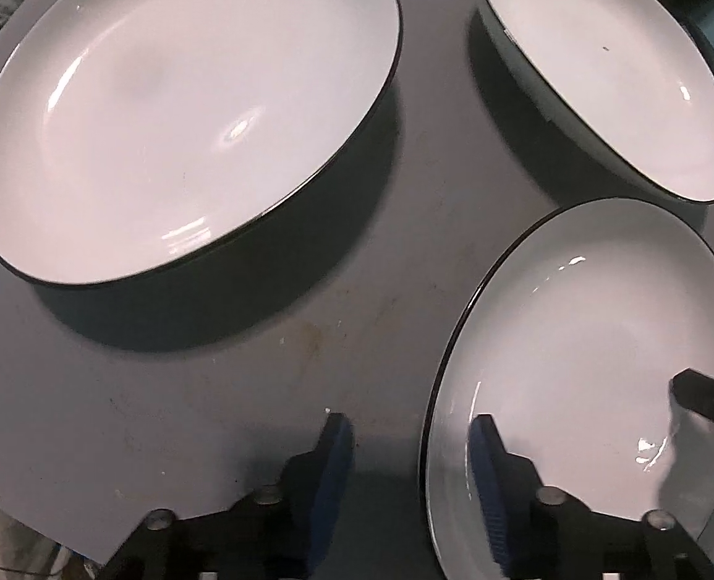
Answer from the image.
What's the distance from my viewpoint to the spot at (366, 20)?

The spot at (366, 20) sits about 123 millimeters away.

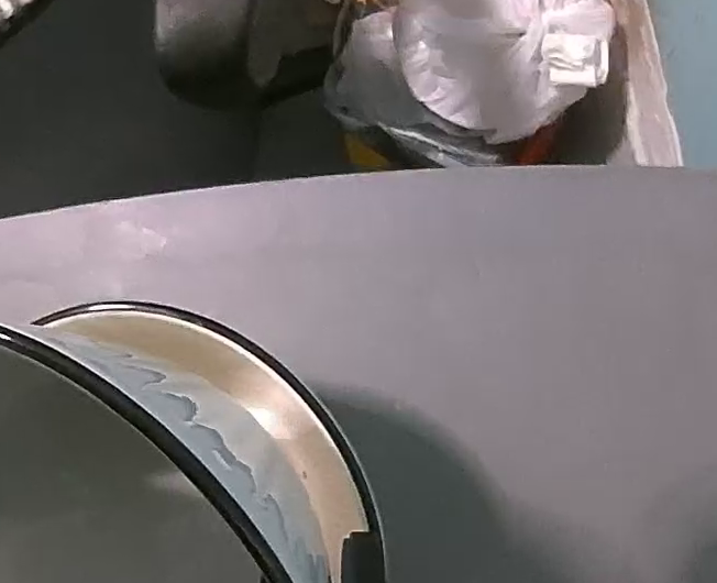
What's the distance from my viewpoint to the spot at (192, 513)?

The spot at (192, 513) sits about 127 millimeters away.

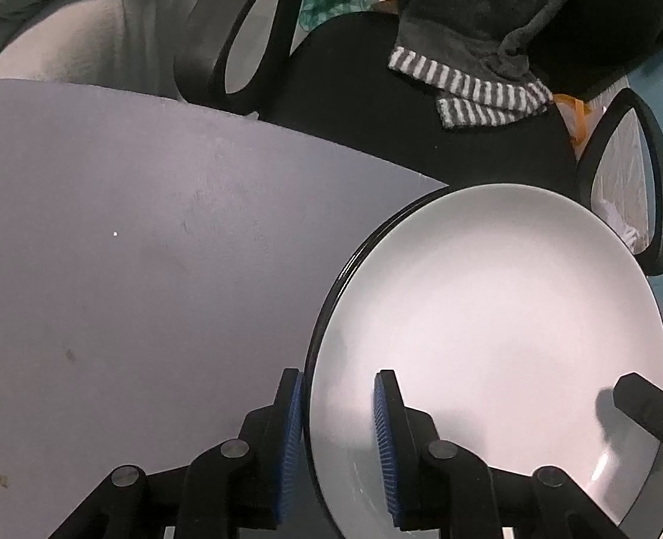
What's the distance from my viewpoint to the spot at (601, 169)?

The spot at (601, 169) sits about 755 millimeters away.

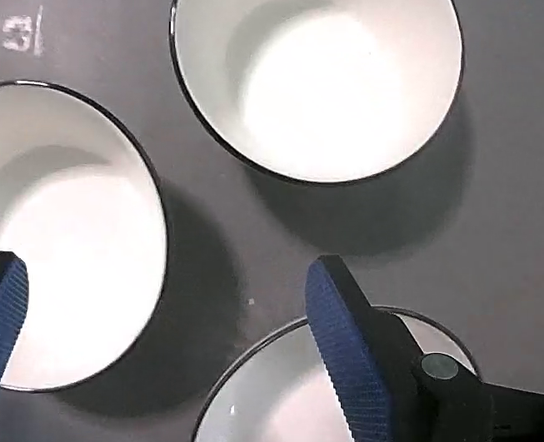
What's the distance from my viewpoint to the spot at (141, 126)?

The spot at (141, 126) sits about 226 millimeters away.

